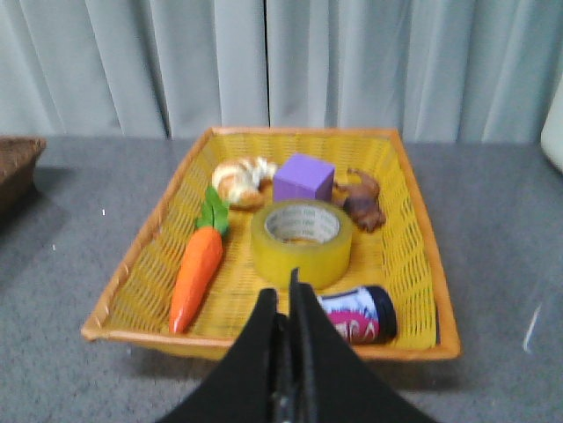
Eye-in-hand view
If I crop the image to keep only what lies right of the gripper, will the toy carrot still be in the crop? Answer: no
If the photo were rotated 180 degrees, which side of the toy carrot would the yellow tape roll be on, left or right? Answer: left
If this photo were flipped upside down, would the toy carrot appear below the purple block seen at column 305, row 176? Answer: no
